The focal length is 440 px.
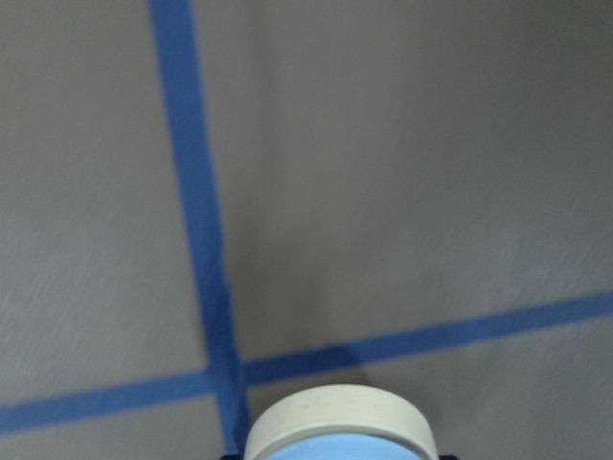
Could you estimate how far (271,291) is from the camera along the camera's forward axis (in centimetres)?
15.8

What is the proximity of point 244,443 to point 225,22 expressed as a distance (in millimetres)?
150

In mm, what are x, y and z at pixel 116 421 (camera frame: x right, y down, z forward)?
(-70, 70, 164)

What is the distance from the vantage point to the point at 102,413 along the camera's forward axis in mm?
163

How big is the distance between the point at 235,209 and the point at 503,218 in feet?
0.317

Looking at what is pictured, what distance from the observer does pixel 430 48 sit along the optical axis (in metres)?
0.142

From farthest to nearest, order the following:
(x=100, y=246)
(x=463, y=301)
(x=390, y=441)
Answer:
1. (x=463, y=301)
2. (x=100, y=246)
3. (x=390, y=441)

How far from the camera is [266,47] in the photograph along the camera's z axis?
0.134 meters

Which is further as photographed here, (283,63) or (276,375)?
(276,375)

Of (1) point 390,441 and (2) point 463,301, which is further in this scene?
(2) point 463,301

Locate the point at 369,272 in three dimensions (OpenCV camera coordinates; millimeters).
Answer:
(23, 15, 160)

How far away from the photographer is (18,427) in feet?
0.524

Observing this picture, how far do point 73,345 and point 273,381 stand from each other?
72 mm

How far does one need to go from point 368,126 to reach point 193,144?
2.22 inches

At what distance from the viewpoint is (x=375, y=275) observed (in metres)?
0.160

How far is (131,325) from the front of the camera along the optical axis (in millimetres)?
156

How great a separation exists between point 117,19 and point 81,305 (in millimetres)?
92

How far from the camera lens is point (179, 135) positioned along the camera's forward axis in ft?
0.457

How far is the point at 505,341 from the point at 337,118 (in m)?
0.109

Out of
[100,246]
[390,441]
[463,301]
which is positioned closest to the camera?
[390,441]

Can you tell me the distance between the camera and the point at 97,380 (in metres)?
0.159

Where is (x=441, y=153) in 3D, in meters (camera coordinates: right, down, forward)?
(0.046, -0.027, 0.152)

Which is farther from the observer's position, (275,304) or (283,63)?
(275,304)
